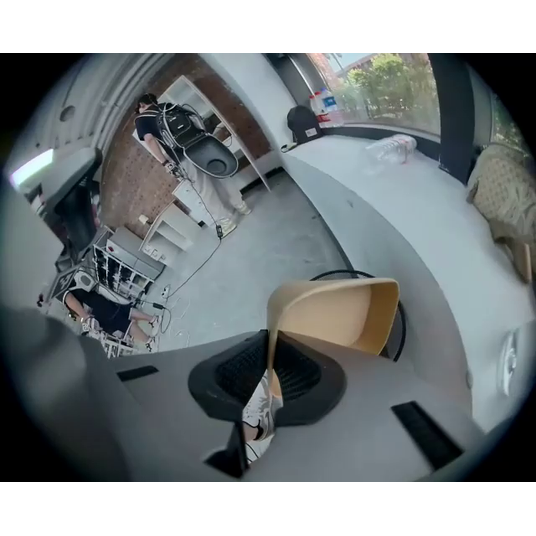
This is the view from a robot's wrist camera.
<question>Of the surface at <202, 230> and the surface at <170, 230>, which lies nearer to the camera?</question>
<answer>The surface at <170, 230>.</answer>
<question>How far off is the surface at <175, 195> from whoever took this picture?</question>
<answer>1.21 metres.</answer>
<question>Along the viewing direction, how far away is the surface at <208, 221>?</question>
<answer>1.58 metres.</answer>
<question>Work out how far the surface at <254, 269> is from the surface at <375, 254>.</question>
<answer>0.68 metres.</answer>
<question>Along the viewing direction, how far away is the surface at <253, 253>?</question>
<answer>0.91 metres.</answer>
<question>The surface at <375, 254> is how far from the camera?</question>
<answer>0.22 metres.</answer>
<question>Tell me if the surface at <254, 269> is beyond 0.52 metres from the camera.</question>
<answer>Yes.</answer>
